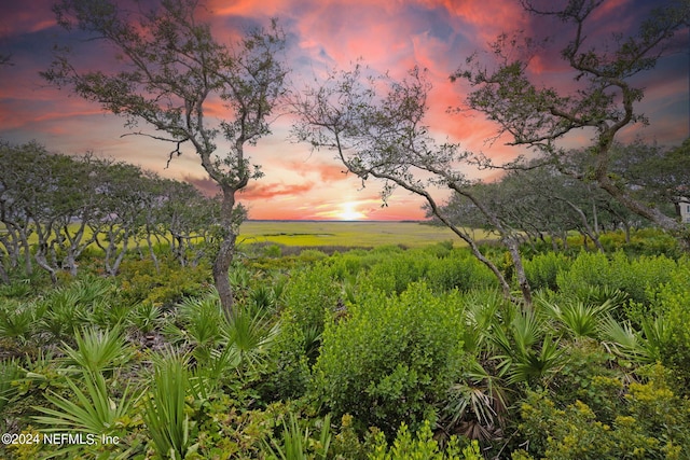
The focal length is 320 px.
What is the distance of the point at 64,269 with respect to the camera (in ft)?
66.1

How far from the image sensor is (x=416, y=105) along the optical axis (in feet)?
33.2

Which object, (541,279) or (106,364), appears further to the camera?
(541,279)

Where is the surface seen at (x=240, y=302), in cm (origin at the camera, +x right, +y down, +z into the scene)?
(-321, 223, 987)

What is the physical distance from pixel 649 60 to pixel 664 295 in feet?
28.5

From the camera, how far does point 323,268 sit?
6.04m

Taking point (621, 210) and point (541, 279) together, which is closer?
point (541, 279)

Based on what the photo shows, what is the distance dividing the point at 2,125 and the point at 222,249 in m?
12.4

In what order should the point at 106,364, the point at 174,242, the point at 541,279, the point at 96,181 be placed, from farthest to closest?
1. the point at 174,242
2. the point at 96,181
3. the point at 541,279
4. the point at 106,364

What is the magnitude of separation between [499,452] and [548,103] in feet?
32.9

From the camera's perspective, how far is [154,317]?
8453mm

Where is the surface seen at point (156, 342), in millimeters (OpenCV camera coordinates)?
(-4454, 2654, 7566)

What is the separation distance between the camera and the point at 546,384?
13.4ft

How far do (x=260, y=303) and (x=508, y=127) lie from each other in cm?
964

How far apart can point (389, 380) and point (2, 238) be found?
84.2 feet

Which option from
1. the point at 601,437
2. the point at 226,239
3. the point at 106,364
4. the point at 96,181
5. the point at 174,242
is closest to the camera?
the point at 601,437

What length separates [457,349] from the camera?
3.80 m

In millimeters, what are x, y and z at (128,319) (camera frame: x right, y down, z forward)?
(-5339, 2210, 7895)

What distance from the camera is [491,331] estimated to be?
561cm

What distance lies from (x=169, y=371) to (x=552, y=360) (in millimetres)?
4811

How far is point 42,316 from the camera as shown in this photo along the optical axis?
7.70 meters

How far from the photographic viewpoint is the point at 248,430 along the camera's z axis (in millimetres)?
3219

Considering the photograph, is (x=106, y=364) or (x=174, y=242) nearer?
(x=106, y=364)
